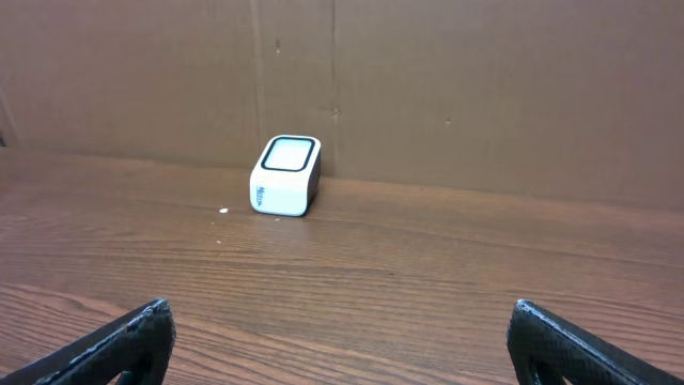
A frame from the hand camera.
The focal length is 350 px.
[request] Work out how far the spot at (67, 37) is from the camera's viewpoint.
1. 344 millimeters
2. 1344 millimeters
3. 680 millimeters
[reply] 3.
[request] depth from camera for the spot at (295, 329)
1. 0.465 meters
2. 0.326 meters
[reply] 2.
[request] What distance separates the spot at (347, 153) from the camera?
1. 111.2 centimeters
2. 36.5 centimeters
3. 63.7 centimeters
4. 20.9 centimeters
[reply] 3.
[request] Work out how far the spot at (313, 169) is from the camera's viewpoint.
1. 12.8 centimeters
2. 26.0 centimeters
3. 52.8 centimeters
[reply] 3.
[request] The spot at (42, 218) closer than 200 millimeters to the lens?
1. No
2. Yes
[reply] 1.
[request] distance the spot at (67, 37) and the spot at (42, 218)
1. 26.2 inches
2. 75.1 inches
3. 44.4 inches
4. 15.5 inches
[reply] 4.
